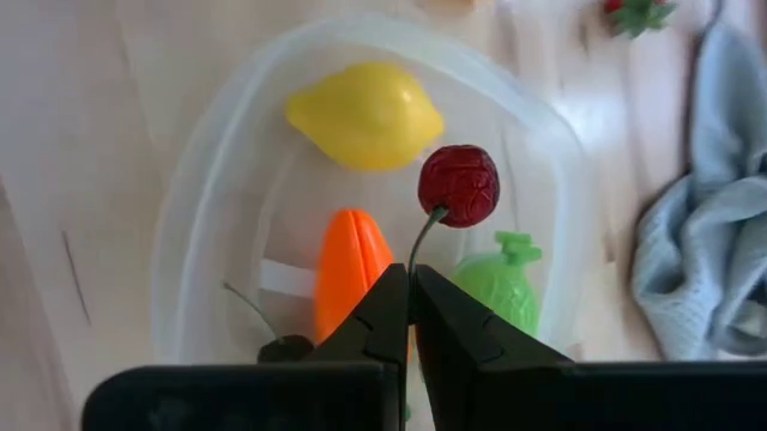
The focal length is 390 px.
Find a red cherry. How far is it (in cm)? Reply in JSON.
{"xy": [459, 186], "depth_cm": 11.4}
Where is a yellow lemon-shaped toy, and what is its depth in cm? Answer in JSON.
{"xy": [366, 114], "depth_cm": 14.5}
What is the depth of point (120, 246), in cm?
15.0
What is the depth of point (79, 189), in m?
0.143
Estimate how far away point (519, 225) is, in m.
0.236
